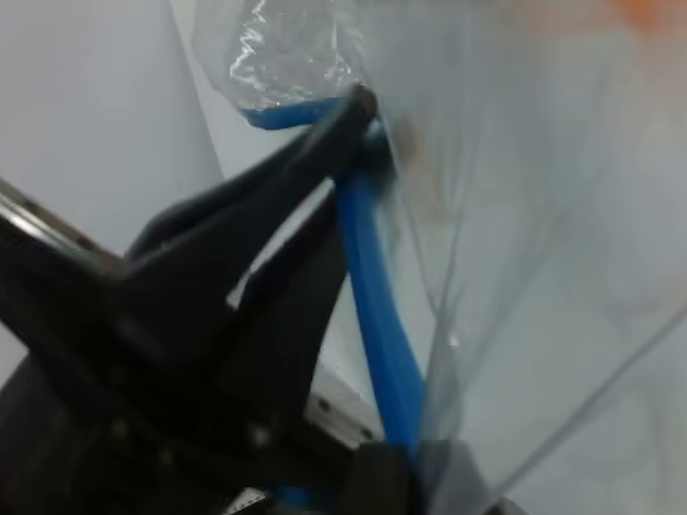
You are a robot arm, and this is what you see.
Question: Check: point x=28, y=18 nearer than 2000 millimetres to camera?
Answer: Yes

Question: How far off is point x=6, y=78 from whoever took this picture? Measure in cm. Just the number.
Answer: 70.9

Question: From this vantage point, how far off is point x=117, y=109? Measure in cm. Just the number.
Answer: 74.7

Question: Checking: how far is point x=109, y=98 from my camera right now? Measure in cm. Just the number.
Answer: 74.1

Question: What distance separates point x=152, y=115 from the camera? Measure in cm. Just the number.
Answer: 75.9

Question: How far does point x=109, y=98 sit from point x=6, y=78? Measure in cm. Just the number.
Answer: 7.7

